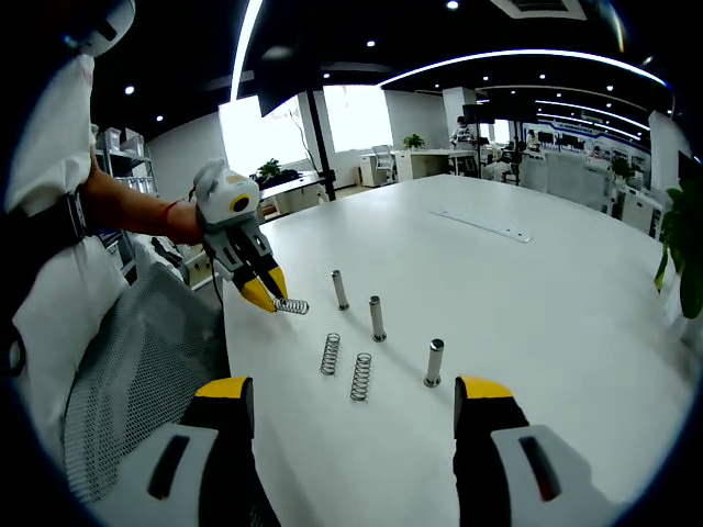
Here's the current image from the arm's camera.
**For my depth test, please say which of the point at (335, 90) and the point at (256, 282) is the farther object. Reply in plain English.**
Comparing how far the point at (335, 90) and the point at (256, 282) are from the camera, the farther is the point at (335, 90).

**which one is more distant the point at (300, 149) or the point at (379, 129)
Reply in plain English.**
Of the point at (300, 149) and the point at (379, 129), the one with the larger depth is the point at (379, 129).

**the depth at the point at (330, 172)? A rough figure will do. Reply in plain English.**
The distance between the lens and the point at (330, 172) is 41 inches.

**depth from camera for the point at (466, 390)
A rough figure will do. Reply in plain English.**
Relative to the camera, the point at (466, 390) sits at a depth of 3 inches.

**Work out how far the point at (379, 245) is from the camera's viewpoint. A rough figure will do. Reply in plain English.**
The point at (379, 245) lies at roughly 19 inches from the camera.

**Any idea how far the point at (466, 390) is from the point at (300, 149)? A rough figure will do. Reply in plain English.**
A string stretched from the point at (466, 390) to the point at (300, 149) would measure 195 inches.

